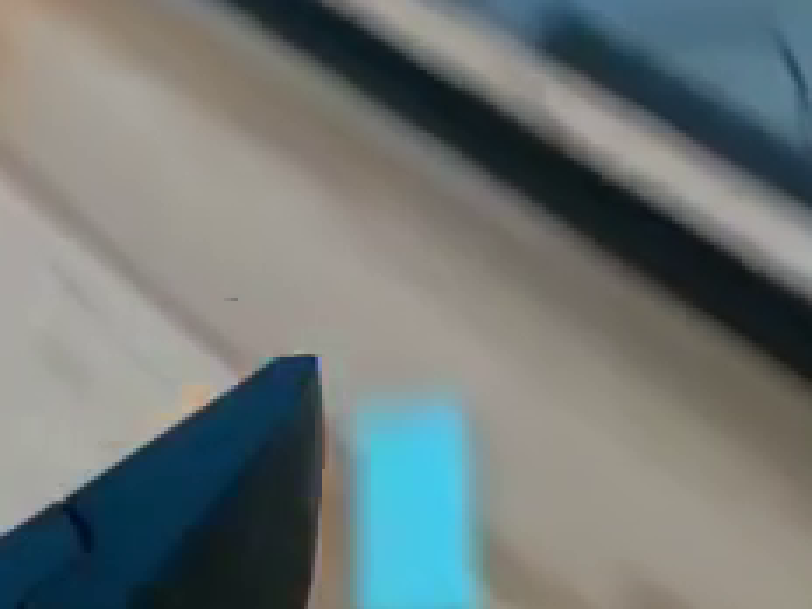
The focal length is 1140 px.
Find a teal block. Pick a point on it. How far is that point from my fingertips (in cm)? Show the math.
Where the fingertips would meet: at (591, 402), depth ≈ 10.9 cm
Teal block: at (411, 512), depth ≈ 30.8 cm
Ahead = object depth - fingertip depth = 30.8 - 10.9 = 19.9 cm
Right of the fingertips ≈ -3.0 cm
Down from the fingertips ≈ 6.4 cm
Total distance = √(ahead² + right² + down²) = √(19.9² + (-3.0)² + 6.4²) = 21.1 cm
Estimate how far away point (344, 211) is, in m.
0.37
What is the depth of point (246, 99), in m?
0.40
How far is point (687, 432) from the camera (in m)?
0.32
